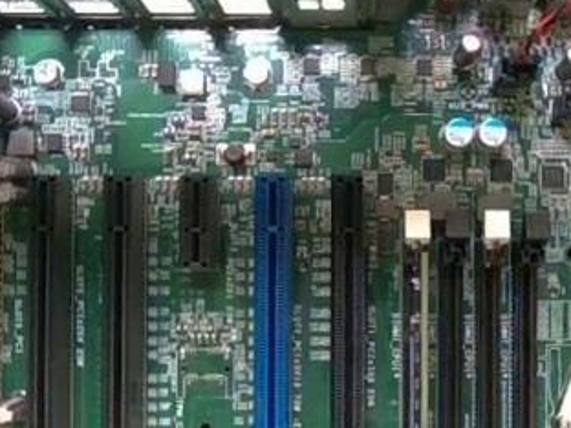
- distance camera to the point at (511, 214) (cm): 19.6
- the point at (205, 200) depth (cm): 19.8
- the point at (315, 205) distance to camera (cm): 20.3
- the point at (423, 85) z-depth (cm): 20.3
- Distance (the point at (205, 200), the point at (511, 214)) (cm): 8.4
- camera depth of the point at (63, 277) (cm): 20.7
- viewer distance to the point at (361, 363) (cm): 19.5
